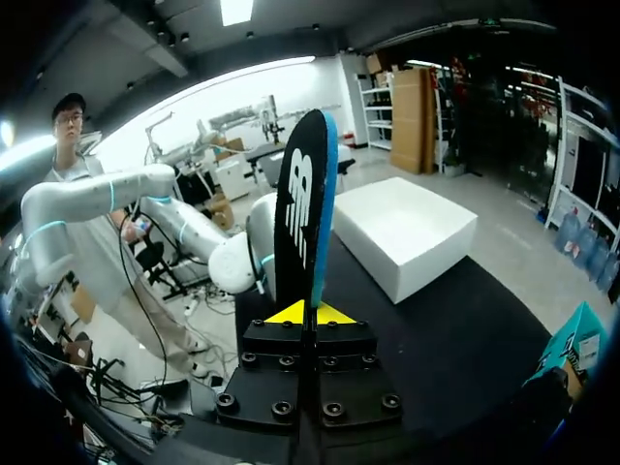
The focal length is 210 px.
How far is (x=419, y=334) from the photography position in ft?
1.186

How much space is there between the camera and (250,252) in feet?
1.146

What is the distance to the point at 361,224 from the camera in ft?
1.699

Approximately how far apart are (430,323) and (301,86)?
479.0 cm

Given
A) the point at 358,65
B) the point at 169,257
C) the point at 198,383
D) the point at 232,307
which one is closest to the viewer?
the point at 198,383

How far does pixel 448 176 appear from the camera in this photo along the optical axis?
264.9cm

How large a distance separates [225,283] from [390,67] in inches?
194.55

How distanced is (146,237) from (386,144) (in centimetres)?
471.0

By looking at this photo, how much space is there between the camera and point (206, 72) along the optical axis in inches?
120.43

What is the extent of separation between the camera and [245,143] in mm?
3838

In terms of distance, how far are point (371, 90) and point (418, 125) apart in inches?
73.35

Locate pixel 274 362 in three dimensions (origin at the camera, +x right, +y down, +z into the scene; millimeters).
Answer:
(-14, 54, 69)

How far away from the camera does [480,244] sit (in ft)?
4.619

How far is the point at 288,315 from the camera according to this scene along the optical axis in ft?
0.315

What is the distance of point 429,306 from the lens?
0.411 meters

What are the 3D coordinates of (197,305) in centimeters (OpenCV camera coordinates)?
(-102.5, 70.5, 155.9)

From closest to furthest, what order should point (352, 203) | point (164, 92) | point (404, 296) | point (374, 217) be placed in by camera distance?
point (404, 296) < point (374, 217) < point (352, 203) < point (164, 92)

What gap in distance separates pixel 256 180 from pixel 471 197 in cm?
352.0

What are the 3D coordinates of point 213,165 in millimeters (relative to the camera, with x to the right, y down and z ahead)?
(-2066, -1335, 3895)

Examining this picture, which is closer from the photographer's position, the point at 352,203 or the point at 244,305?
the point at 244,305

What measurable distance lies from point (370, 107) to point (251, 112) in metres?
3.838

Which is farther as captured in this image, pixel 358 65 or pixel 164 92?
pixel 358 65
